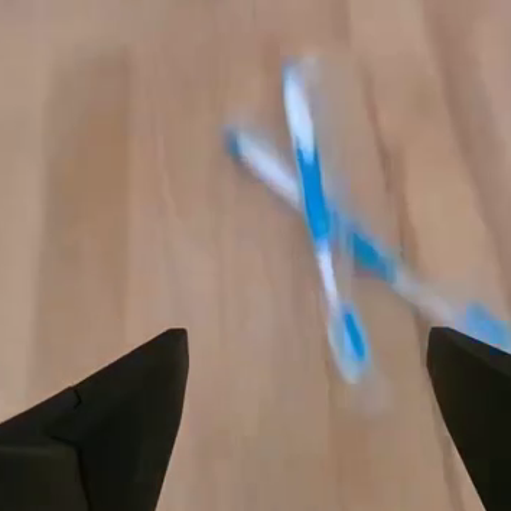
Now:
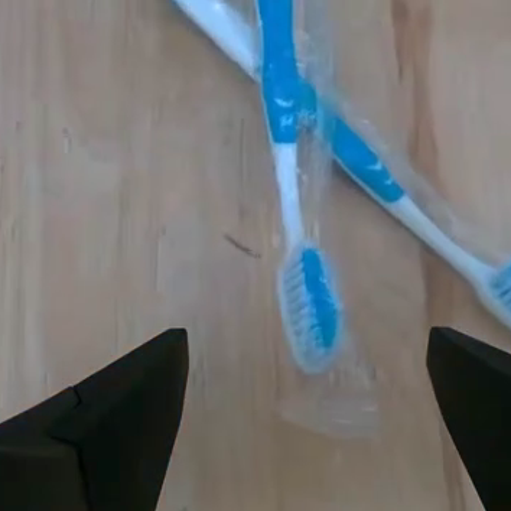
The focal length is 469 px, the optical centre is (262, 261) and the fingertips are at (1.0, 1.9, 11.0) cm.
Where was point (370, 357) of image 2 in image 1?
[387, 374]
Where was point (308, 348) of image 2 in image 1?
[349, 367]
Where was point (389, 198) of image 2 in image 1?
[391, 281]
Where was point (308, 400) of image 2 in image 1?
[350, 401]
